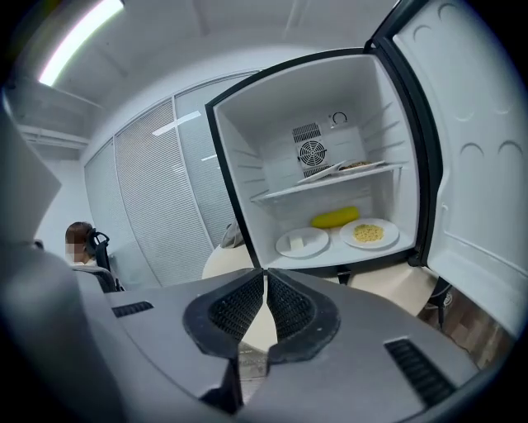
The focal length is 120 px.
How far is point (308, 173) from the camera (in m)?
0.40
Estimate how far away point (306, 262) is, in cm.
27.4
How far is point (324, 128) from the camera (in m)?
0.34
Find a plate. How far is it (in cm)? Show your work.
Location: (316, 238)
Edges: (275, 247), (328, 238)
Size in pixels = sqrt((328 - 275)**2 + (247 - 238)**2) = 54 px
True size ~ 15.2 cm
Depth = focal length * true size / size in pixels = 120 * 15.2 / 54 = 33.8 cm
